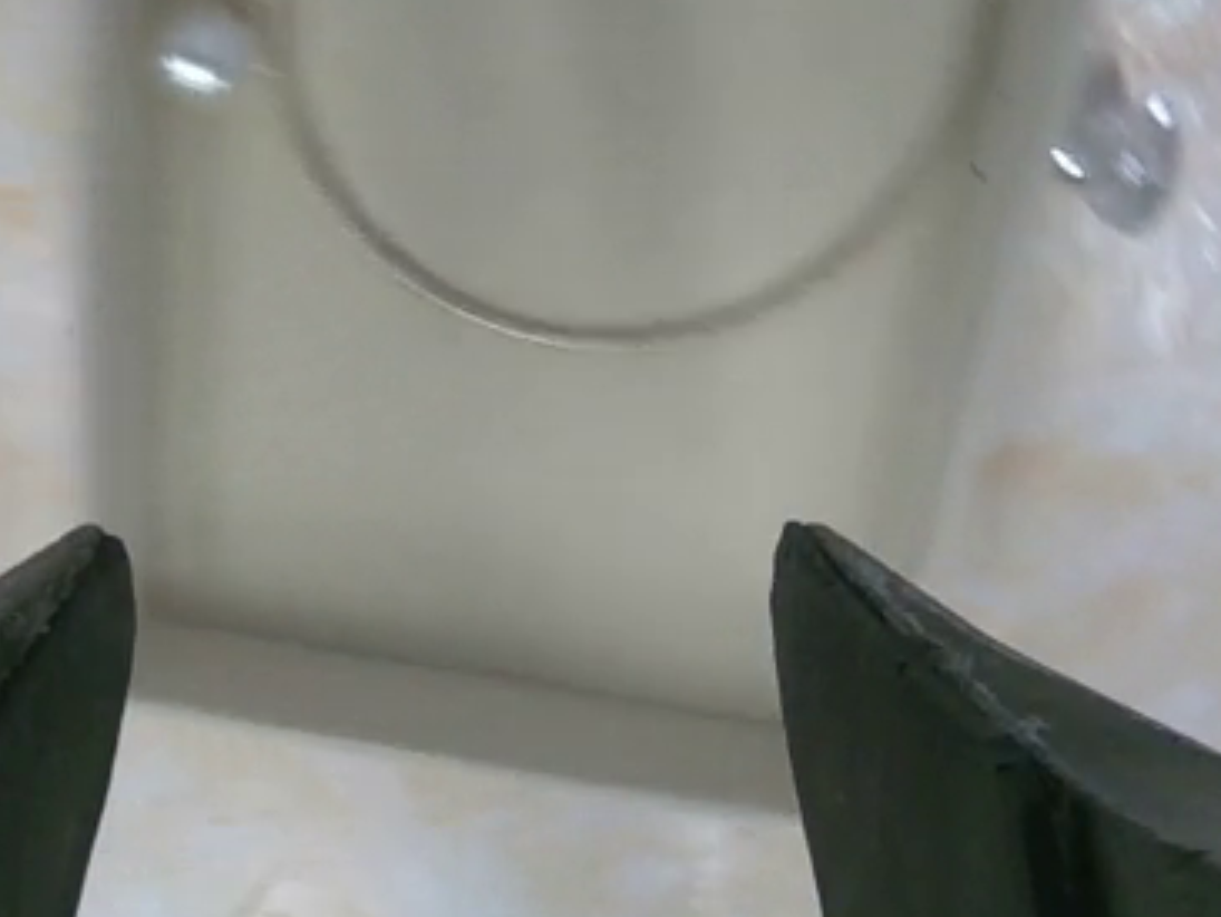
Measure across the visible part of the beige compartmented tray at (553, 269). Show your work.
True size ≈ 14.9 cm
Opposite edges: (98, 149), (1045, 171)
Size in pixels = √((1045 - 98)² + (171 - 149)²) = 947 px
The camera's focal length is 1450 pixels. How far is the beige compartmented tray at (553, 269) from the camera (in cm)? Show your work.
Distance = focal length × true size / size in pixels = 1450 × 14.9 / 947 = 22.8 cm
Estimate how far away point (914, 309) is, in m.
0.228
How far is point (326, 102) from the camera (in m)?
0.229
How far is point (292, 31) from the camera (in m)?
0.225
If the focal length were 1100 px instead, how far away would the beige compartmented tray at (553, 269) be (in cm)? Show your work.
Distance = focal length × true size / size in pixels = 1100 × 14.9 / 947 = 17.3 cm
